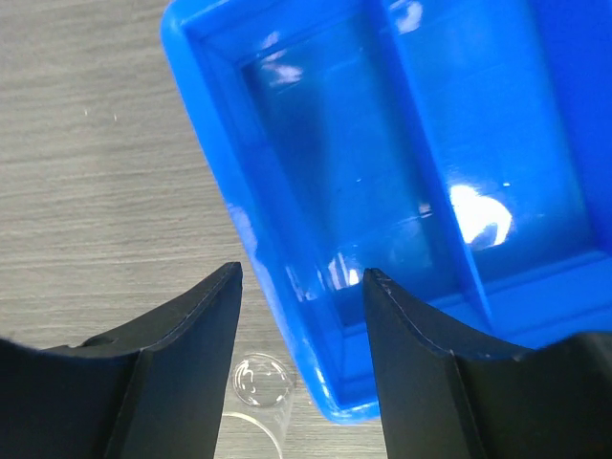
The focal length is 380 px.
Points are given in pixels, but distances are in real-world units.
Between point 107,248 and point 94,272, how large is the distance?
22 mm

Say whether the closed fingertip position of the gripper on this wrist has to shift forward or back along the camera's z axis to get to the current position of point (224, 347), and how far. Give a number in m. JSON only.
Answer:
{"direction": "back", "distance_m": 0.030}

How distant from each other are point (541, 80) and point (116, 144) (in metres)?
0.266

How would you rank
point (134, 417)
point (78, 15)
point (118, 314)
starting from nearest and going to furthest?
point (134, 417), point (78, 15), point (118, 314)

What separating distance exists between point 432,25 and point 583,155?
0.114m

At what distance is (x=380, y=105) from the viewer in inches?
8.81

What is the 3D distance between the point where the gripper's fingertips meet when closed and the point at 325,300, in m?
0.090

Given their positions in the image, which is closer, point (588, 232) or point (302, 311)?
point (302, 311)

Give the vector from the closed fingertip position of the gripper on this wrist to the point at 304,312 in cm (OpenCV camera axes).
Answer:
(0.1, 2.1, 2.7)

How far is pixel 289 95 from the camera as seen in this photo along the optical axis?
22.7 centimetres

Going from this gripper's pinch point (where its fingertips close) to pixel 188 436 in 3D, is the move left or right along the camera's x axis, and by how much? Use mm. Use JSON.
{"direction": "left", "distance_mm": 25}

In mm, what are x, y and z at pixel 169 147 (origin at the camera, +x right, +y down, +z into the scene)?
(-90, -53, 245)

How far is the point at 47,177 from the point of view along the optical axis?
10.16 inches

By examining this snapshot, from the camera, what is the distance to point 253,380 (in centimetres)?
27.3

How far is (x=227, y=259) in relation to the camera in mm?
256

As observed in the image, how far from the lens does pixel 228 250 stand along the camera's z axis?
0.835 ft

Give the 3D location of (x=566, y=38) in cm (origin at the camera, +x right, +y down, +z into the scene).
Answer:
(13.8, -10.2, 19.8)

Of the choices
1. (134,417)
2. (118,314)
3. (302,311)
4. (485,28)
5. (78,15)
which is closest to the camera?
(134,417)

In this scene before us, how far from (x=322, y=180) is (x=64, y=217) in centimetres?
18.5

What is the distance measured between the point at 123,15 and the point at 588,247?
1.046 ft

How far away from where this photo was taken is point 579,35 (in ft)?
0.630

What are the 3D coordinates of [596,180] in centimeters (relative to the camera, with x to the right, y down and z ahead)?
(16.3, -2.8, 21.0)

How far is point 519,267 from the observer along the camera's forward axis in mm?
232

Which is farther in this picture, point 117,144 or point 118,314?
point 118,314

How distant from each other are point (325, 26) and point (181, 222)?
0.503 ft

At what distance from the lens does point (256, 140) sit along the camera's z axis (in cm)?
21.0
